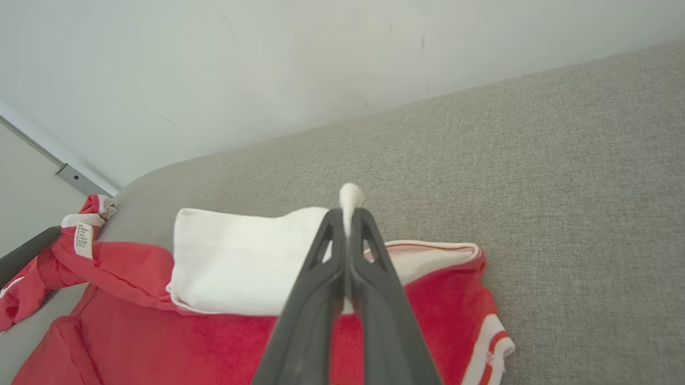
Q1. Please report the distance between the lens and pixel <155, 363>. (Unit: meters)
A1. 0.250m.

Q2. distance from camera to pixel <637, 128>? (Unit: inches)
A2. 7.6in, roughly.

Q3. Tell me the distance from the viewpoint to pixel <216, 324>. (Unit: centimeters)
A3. Estimated at 24.5cm.

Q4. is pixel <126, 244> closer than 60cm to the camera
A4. yes

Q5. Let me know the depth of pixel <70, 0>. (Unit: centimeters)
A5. 55.5cm or so.

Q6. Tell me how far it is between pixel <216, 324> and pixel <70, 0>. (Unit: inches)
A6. ~25.1in

